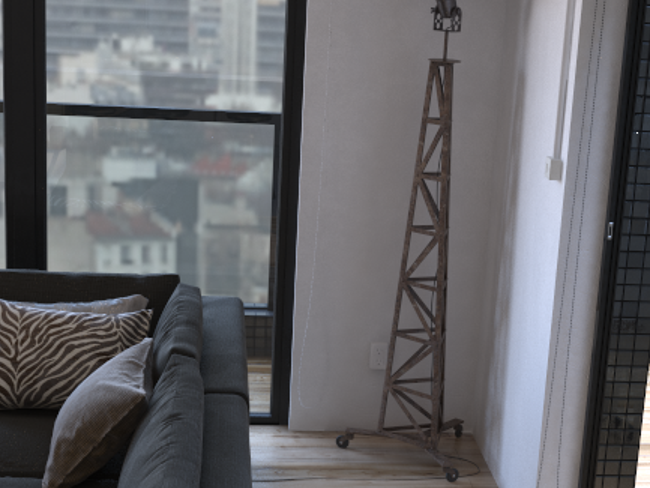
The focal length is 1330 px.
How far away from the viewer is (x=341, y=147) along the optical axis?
470 cm

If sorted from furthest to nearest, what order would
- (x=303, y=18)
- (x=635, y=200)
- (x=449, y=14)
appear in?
1. (x=303, y=18)
2. (x=449, y=14)
3. (x=635, y=200)

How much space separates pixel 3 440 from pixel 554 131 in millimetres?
1781

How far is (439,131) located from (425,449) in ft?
3.62

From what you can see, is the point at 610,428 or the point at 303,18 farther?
the point at 303,18

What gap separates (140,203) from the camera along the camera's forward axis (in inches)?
188

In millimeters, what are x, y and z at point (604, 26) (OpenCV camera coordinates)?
(773, -602, 3673)

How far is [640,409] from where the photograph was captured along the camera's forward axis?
3944 mm

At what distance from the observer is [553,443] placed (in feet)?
13.0

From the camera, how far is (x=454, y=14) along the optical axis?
435 cm

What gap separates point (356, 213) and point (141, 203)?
76 centimetres

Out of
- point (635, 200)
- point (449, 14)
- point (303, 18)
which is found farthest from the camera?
point (303, 18)

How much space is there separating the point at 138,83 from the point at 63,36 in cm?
29

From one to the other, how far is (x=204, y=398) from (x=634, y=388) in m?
1.31

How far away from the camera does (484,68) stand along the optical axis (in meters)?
4.67

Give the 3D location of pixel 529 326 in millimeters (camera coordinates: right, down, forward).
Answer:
(639, 258, 4131)

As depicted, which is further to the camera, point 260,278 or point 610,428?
point 260,278

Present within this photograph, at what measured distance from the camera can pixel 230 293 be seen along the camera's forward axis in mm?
4880

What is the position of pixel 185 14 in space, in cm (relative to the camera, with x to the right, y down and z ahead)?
(-48, -79, 464)

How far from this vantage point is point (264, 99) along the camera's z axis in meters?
4.73

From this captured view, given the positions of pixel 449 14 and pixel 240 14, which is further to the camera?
pixel 240 14

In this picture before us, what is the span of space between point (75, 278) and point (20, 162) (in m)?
0.62

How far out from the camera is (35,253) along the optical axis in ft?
15.6
